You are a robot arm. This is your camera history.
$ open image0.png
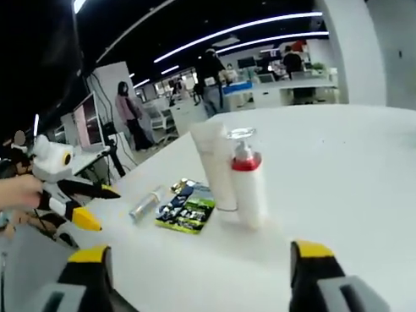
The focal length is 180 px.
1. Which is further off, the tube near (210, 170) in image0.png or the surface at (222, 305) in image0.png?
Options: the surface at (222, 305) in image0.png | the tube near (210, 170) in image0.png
the tube near (210, 170) in image0.png
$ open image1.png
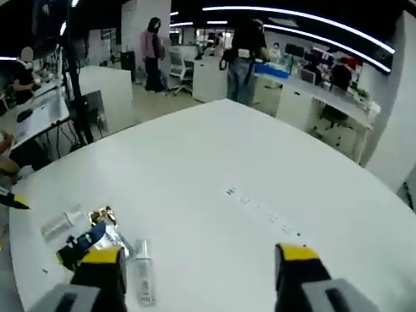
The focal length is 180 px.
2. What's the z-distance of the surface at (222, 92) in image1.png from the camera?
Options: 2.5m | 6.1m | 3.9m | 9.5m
2.5m
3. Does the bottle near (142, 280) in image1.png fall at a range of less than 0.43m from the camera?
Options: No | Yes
Yes
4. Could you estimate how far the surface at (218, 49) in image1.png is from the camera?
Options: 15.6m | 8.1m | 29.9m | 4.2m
4.2m
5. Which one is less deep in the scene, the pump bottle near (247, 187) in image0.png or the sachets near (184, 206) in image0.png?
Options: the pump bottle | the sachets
the pump bottle
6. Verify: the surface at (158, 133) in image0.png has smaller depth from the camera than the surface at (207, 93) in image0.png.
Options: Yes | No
No
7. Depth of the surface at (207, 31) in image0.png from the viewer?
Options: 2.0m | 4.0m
4.0m
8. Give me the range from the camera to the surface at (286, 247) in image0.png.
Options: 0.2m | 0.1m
0.2m
